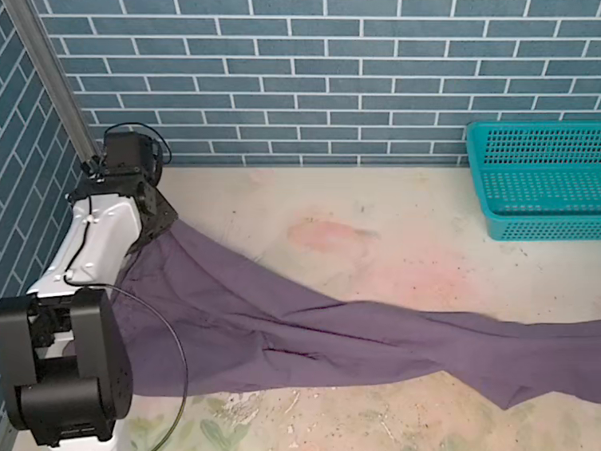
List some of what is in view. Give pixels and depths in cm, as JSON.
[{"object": "teal plastic basket", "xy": [528, 181], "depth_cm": 121.6}]
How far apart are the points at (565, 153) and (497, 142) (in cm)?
14.9
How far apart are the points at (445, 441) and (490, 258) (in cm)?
35.9
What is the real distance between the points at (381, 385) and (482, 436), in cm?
17.0
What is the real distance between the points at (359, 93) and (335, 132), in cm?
10.5
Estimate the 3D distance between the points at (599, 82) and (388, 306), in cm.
57.9
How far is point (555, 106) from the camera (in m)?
1.153
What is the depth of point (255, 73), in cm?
108.1
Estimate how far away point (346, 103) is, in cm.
114.9
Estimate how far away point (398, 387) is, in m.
0.933
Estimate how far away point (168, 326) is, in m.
0.980
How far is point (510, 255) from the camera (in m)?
1.096
